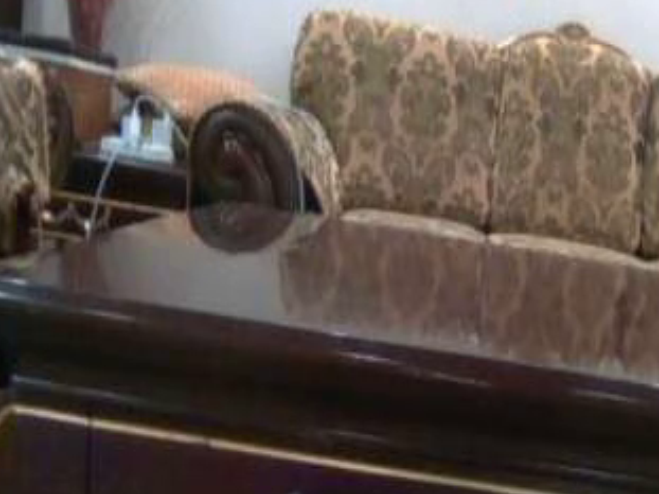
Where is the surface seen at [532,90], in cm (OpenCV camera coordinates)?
(72.3, -42.1, 238.5)

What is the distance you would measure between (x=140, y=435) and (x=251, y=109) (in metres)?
1.257

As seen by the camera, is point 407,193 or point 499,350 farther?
point 407,193

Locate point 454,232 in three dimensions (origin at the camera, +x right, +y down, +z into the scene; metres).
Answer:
(0.391, -0.037, 2.112)

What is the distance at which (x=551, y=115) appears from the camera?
2360 millimetres

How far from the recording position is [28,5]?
2.959 m

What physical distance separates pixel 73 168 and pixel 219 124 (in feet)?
1.543

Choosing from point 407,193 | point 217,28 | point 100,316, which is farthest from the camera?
point 217,28

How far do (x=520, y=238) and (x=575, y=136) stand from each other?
0.494m

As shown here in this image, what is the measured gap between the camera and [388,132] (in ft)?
7.948

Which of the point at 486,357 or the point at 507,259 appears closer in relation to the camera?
the point at 486,357

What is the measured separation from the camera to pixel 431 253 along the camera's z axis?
121.1 cm

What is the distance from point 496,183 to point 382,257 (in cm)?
135.8

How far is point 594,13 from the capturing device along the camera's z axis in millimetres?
2599

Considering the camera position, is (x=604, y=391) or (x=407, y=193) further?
(x=407, y=193)

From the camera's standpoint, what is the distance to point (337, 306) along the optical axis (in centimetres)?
78.4

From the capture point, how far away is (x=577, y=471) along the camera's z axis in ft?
2.204

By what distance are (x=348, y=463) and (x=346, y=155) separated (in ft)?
5.798

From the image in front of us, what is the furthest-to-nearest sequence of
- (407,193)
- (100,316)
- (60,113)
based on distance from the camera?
(407,193), (60,113), (100,316)

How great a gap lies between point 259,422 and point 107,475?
17.3 centimetres

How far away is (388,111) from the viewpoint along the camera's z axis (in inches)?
95.72

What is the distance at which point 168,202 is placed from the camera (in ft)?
6.831

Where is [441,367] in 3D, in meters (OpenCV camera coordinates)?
(0.110, 0.088, 0.658)
